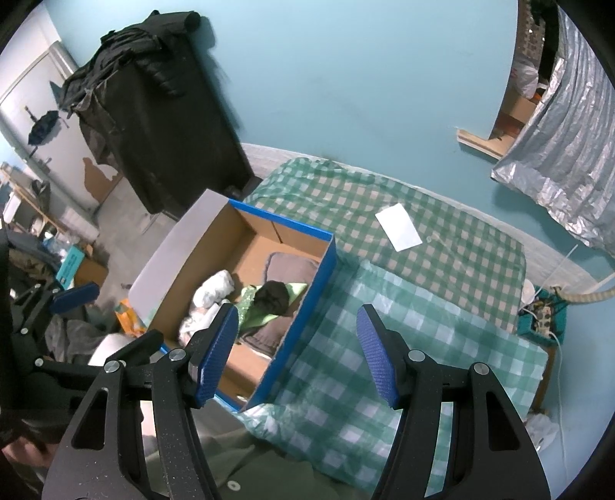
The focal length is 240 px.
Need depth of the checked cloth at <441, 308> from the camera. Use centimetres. 37.5 cm
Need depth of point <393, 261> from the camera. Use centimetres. 76.2 cm
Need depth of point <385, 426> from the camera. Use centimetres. 29.8 cm
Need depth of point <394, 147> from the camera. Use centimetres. 74.4 cm
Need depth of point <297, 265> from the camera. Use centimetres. 44.1 cm
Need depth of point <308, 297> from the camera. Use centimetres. 34.3 cm
